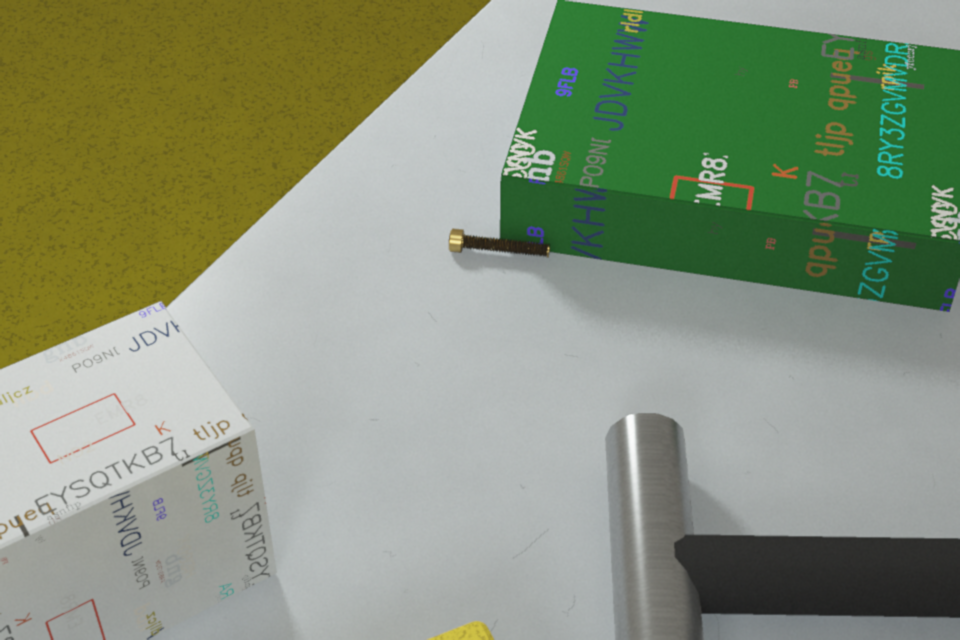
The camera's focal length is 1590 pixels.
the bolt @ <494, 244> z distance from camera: 61.4 centimetres.
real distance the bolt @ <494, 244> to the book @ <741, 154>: 10.1 centimetres.
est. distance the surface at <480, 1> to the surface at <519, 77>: 151.8 centimetres.
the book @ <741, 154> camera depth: 60.6 centimetres.
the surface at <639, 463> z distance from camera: 51.2 centimetres.
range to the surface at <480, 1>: 218.0 centimetres.
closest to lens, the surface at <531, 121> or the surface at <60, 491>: The surface at <60, 491>.
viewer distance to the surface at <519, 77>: 69.8 centimetres.
